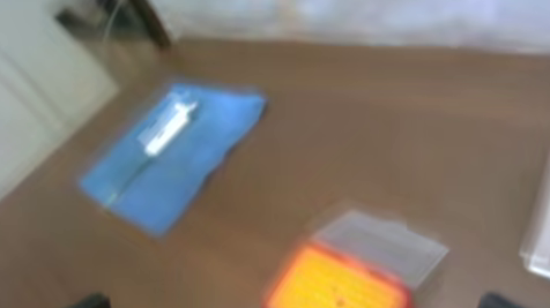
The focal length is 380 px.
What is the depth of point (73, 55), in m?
1.618
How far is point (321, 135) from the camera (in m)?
0.587
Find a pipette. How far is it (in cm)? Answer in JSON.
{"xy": [169, 132], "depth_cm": 74.3}
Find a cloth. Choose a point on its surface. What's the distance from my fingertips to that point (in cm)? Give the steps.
Where the fingertips would meet: at (294, 298), depth ≈ 9.9 cm
Cloth: at (198, 146), depth ≈ 68.1 cm
Ahead = object depth - fingertip depth = 68.1 - 9.9 = 58.2 cm
Right of the fingertips ≈ -17.2 cm
Down from the fingertips ≈ -9.7 cm
Straight-line distance = √(ahead² + right² + down²) = √(58.2² + (-17.2)² + (-9.7)²) = 61.5 cm
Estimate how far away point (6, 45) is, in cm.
144.0
